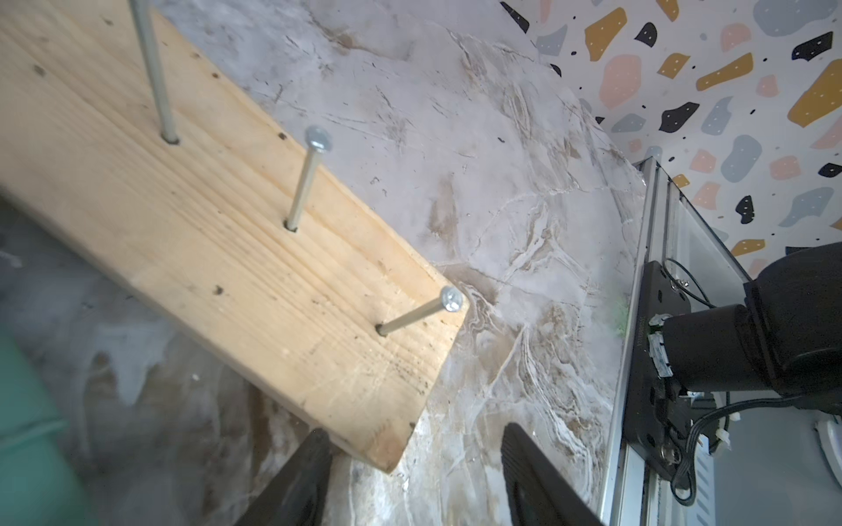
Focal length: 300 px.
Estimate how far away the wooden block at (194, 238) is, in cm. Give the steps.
Physical size ≈ 7.7 cm
Opposite edges: (146, 302), (279, 127)
Size in the image = √((279 − 146)² + (302 − 127)²) = 220 px
Depth = focal length × physical size / size in the image = 300 × 7.7 / 220 = 10.5 cm
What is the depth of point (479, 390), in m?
0.176
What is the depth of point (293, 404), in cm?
9.7
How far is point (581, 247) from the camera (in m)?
0.278
